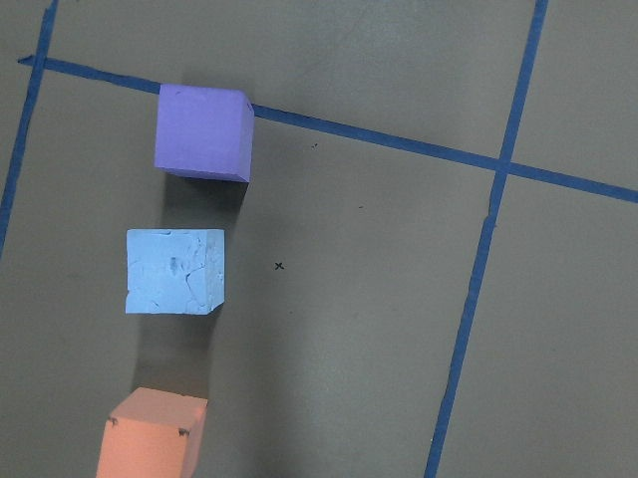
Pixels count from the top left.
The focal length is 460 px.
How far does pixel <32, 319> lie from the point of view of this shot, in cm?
Somewhere near 38.9 centimetres.
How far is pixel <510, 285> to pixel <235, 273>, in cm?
Best guess: 23.5 centimetres.
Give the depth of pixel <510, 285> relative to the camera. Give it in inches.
The depth is 15.5 inches.
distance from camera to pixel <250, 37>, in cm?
The camera is 38.6 centimetres from pixel <250, 37>.
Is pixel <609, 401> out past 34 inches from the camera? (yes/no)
no
